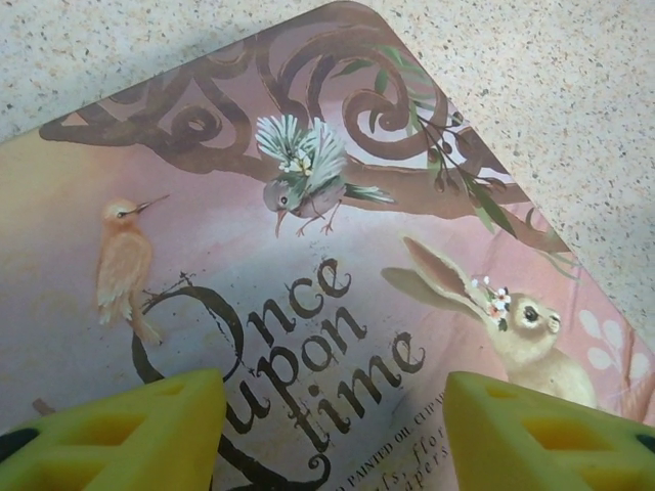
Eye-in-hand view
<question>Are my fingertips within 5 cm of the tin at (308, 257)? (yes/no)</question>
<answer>yes</answer>
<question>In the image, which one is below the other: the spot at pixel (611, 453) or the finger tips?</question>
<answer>the spot at pixel (611, 453)</answer>
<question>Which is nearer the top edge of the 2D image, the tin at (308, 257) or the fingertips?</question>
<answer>the tin at (308, 257)</answer>
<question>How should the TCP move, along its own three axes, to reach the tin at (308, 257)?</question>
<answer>0.7 cm left, then 2.0 cm up, then 2.8 cm forward</answer>
